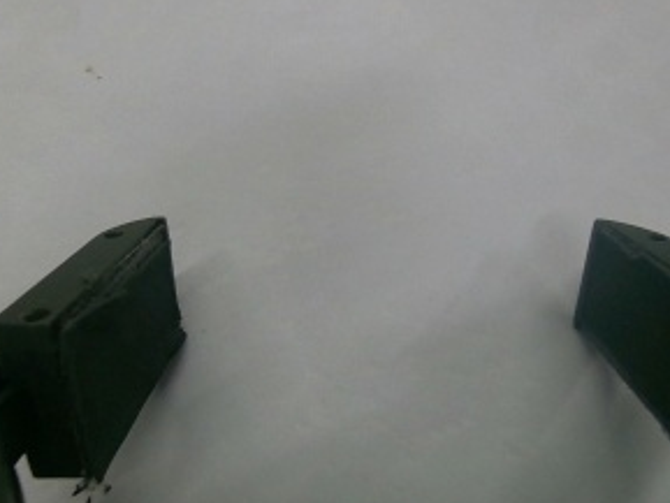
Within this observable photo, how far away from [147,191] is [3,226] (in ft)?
0.102

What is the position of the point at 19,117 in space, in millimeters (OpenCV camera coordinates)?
(-76, -33, 123)

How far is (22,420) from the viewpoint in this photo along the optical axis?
63 mm

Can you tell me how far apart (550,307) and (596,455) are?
2.9cm

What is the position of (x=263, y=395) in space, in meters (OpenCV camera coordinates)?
(-0.014, 0.027, 0.096)

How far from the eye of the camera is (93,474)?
0.066 meters

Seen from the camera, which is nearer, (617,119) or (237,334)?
(237,334)

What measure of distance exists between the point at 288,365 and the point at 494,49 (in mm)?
100

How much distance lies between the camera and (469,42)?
0.136 meters

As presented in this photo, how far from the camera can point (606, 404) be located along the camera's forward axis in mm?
96

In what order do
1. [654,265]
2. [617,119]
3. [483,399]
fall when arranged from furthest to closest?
[617,119] > [483,399] > [654,265]

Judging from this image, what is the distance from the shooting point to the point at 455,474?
0.090m

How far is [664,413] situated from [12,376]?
3.48 inches

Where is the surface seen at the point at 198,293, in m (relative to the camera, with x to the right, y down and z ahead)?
(-0.028, 0.009, 0.104)

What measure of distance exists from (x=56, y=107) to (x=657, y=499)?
0.505 ft

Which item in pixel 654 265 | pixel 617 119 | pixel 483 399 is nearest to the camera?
pixel 654 265

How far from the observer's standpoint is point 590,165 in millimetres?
120

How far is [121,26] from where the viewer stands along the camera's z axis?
0.448 ft

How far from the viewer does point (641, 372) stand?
7.6cm

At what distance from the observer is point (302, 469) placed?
0.296 ft

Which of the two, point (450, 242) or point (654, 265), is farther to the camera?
point (450, 242)
